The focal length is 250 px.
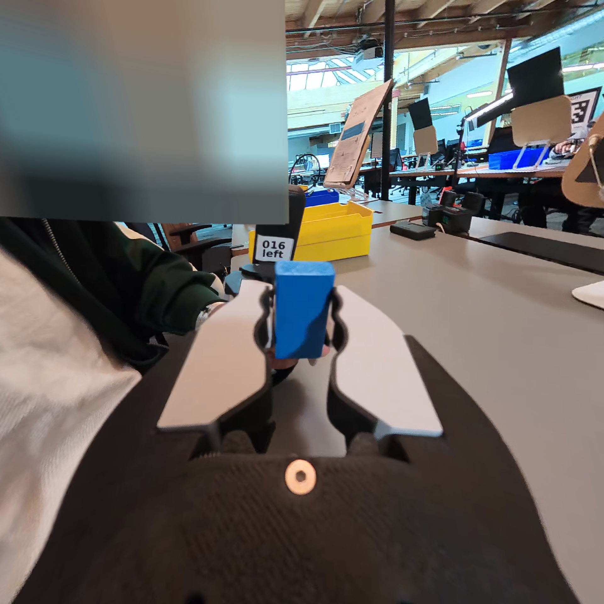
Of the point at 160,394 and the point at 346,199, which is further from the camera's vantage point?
the point at 346,199

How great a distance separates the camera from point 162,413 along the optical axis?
0.215 feet

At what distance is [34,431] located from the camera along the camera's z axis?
156mm

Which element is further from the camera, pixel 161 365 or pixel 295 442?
pixel 295 442

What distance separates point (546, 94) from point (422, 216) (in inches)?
54.41

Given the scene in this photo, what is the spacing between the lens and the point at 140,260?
0.352m

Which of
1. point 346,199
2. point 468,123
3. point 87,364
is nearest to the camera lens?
point 87,364

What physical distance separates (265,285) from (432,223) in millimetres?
772

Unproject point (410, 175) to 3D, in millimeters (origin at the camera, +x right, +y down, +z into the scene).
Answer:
(1114, -1308, 2612)

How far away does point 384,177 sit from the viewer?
5.307 feet

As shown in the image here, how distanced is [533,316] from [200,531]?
0.427m

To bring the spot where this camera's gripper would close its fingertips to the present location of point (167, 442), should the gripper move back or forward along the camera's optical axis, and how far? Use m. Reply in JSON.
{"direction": "back", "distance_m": 0.086}

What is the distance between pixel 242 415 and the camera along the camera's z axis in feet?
0.222

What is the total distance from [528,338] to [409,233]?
1.476 feet

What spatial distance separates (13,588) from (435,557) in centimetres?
21.7

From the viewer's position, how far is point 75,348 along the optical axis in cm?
22.9

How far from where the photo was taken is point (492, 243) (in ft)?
1.890

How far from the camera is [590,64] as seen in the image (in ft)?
15.797

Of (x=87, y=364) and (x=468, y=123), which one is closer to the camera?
(x=87, y=364)

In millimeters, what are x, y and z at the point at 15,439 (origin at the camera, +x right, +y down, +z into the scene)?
(-164, 78, 145)

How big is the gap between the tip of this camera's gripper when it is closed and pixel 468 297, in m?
0.352

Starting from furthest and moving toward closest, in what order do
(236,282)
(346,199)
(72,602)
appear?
1. (346,199)
2. (236,282)
3. (72,602)

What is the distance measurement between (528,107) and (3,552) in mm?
2423

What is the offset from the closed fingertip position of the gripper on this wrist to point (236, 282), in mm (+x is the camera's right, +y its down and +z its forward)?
(-54, -10, 65)

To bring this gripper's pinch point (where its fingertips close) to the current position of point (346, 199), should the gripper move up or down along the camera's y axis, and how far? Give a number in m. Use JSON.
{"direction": "up", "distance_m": 0.601}

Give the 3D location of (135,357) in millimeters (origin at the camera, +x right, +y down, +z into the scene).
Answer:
(-204, 68, 309)

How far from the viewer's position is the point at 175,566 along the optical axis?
4.0 centimetres
